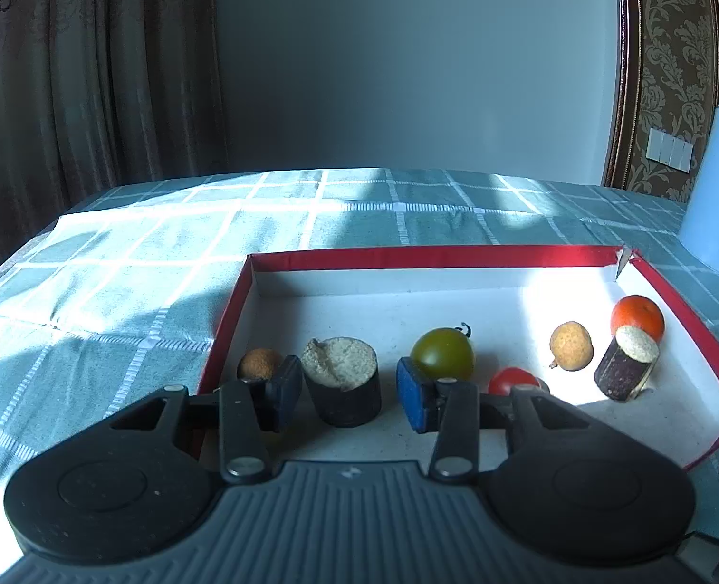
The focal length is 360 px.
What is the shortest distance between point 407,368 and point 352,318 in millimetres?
101

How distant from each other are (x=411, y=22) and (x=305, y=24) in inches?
12.43

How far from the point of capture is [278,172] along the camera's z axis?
1.619 feet

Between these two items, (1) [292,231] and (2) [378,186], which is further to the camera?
(2) [378,186]

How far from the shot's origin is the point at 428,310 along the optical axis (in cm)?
23.3

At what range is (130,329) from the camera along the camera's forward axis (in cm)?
21.0

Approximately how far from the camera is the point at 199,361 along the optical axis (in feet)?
0.63

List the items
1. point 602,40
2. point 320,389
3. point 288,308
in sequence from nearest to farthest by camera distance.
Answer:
point 320,389 < point 288,308 < point 602,40

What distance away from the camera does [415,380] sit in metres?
0.11

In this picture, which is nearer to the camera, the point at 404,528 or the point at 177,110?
the point at 404,528

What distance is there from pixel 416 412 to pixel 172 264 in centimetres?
25.9

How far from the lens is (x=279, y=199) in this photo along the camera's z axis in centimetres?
38.1

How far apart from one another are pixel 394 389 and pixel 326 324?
0.212 feet

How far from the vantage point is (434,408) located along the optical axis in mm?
100

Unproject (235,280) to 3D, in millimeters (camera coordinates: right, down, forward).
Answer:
(-95, -9, 260)

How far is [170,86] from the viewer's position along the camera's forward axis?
812 millimetres

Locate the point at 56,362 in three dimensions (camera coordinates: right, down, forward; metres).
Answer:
(-0.210, 0.052, 0.175)
